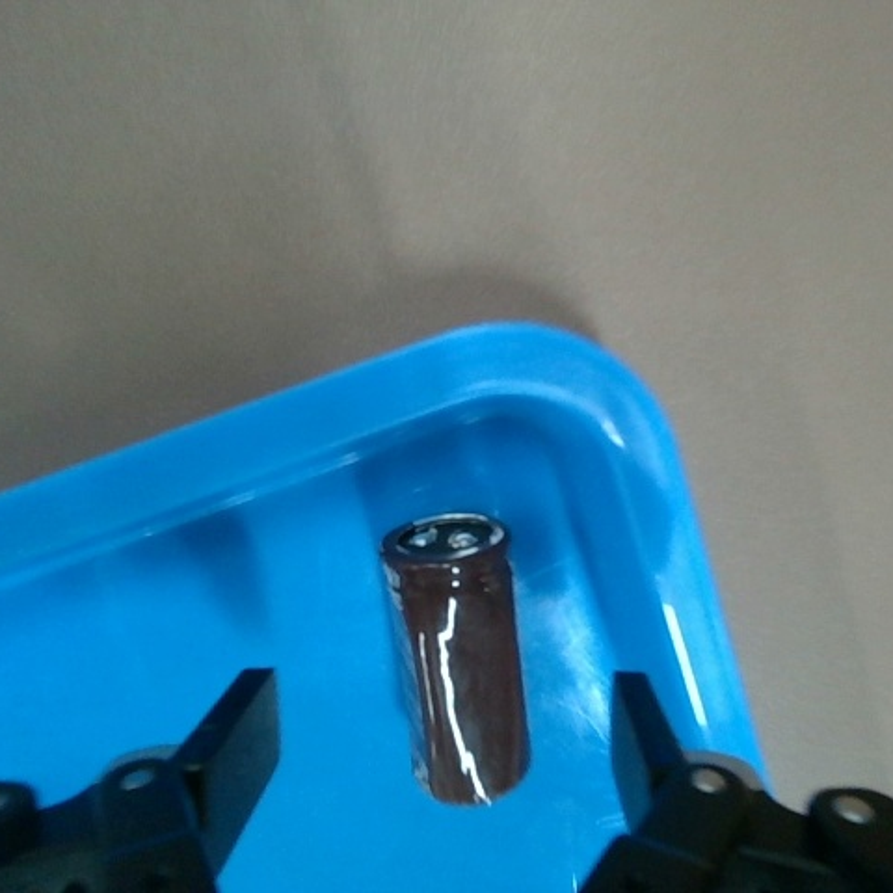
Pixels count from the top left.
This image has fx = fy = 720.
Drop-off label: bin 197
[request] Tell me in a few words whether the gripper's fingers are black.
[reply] Yes, they are black.
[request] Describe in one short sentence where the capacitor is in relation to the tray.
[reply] The capacitor is in the blue tray.
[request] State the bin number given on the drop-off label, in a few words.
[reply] Bin 197
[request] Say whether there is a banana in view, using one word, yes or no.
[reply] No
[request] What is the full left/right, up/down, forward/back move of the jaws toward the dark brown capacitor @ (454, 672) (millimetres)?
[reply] 3 millimetres to the right, 15 millimetres up, 5 millimetres back
